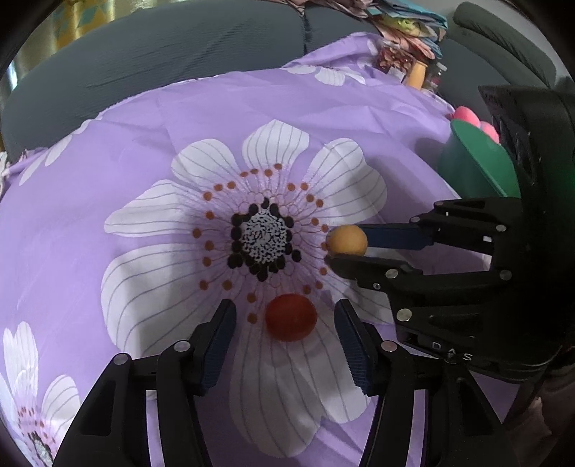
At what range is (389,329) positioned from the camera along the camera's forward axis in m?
0.13

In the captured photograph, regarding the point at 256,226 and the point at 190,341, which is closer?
the point at 190,341

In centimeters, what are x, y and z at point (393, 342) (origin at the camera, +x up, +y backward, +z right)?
(-3.9, -7.6, 4.3)

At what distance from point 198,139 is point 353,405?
25.2 centimetres

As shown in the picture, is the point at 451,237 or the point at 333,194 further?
the point at 333,194

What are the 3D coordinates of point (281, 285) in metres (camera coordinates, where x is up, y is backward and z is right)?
(-0.024, -0.137, -0.003)

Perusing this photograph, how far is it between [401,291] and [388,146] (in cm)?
16.7

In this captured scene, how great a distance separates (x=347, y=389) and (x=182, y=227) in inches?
5.47

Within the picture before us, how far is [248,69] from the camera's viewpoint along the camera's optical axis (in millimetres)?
363

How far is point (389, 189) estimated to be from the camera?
172 millimetres

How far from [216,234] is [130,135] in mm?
191

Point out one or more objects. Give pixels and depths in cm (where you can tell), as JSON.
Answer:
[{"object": "green bowl", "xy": [478, 168]}, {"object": "red fruit", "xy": [291, 316], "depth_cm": 11.2}, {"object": "grey sofa", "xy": [179, 47]}, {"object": "purple flowered cloth", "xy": [179, 136], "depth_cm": 19.5}]

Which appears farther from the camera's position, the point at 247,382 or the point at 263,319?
the point at 263,319

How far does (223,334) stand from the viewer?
9.6 centimetres

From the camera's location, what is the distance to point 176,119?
0.21 m

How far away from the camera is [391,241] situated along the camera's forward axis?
0.458ft

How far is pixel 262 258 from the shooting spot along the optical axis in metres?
0.14

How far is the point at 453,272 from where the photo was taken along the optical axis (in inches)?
5.90
